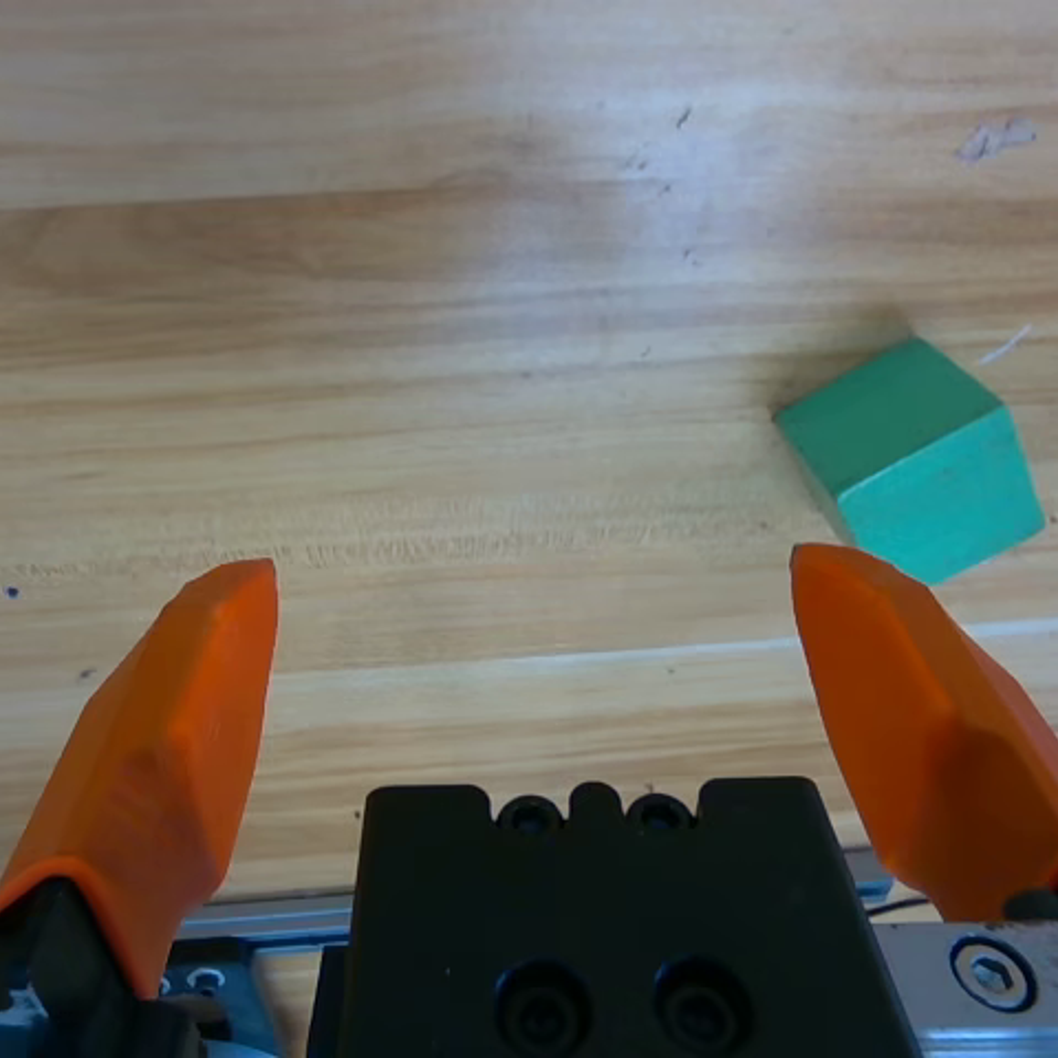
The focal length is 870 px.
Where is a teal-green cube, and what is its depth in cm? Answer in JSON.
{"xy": [909, 450], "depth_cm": 19.0}
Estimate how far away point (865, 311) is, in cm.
21.1
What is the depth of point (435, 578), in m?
0.248
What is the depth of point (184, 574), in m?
0.240
